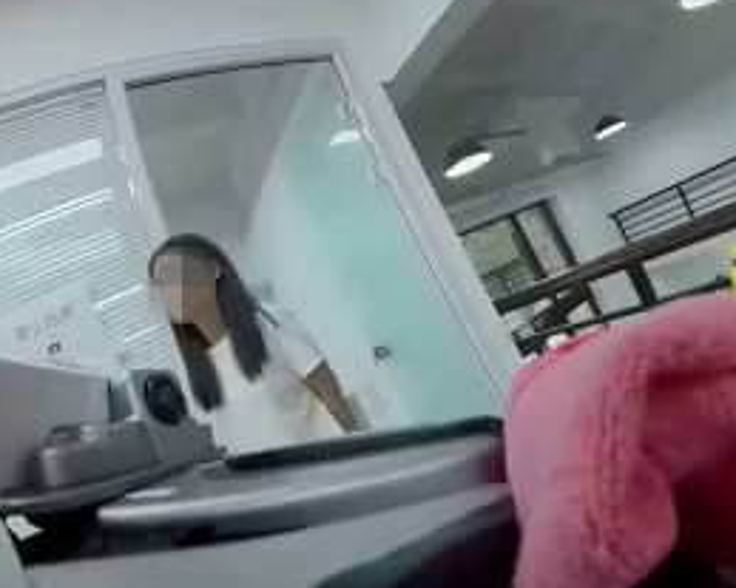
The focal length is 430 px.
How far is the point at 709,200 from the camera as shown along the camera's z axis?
5581 mm

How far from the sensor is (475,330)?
2.117 metres

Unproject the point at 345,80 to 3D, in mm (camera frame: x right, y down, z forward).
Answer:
(-175, -1068, 2189)

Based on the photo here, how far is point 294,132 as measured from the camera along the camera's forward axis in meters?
2.325

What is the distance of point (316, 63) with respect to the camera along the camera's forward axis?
2237mm

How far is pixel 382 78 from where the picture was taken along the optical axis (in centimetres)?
232.2

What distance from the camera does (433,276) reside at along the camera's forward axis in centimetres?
217.3

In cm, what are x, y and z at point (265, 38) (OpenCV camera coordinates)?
(-58.1, -120.6, 207.7)

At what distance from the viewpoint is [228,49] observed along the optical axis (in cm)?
198.4

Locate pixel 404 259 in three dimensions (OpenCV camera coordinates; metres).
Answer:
(0.184, -0.176, 2.297)

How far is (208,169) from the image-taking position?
2080 millimetres

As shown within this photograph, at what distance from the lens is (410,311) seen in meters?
2.440
